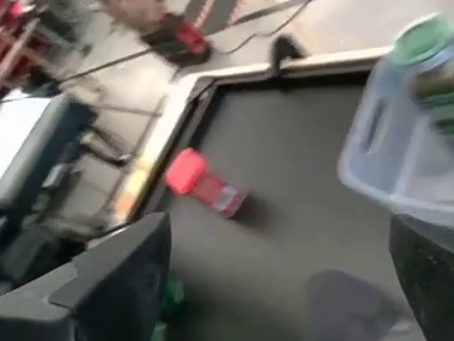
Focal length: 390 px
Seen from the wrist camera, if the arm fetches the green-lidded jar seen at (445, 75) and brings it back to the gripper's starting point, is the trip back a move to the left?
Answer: yes
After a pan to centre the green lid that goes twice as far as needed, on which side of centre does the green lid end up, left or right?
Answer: left
